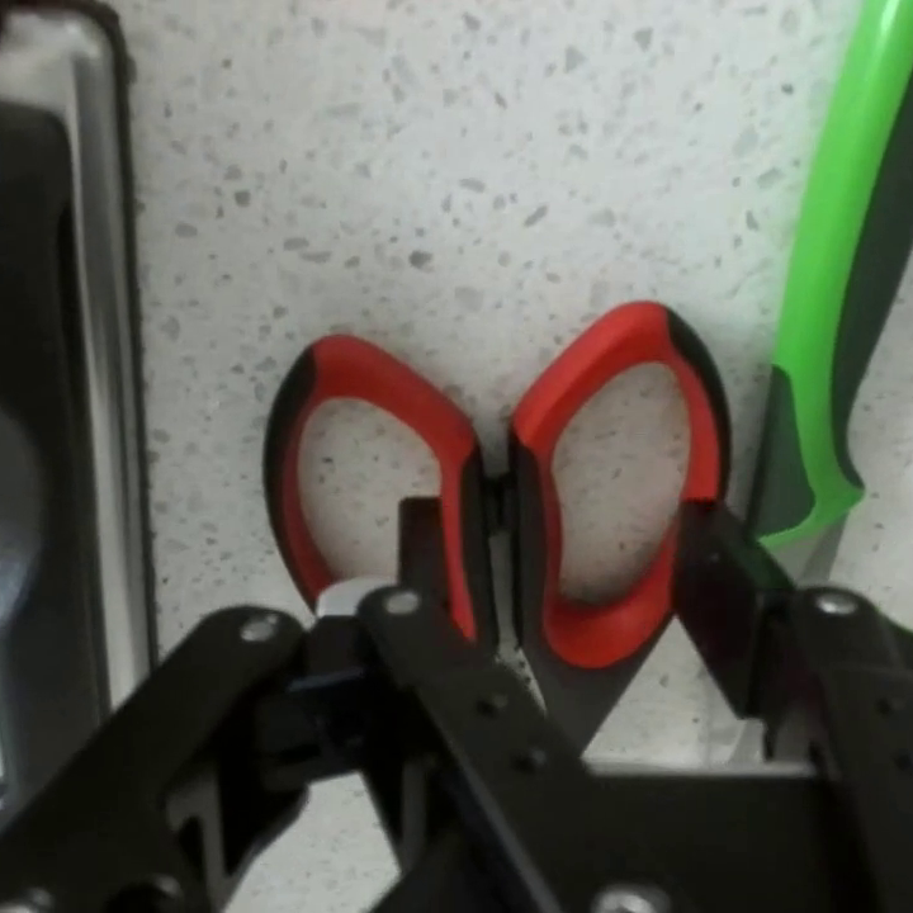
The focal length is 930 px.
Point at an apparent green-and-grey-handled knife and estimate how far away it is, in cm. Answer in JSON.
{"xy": [874, 162], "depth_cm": 15.4}
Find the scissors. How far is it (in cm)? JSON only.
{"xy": [581, 642], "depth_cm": 20.1}
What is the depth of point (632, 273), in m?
0.176
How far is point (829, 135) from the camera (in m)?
0.158
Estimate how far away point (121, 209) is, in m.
0.160
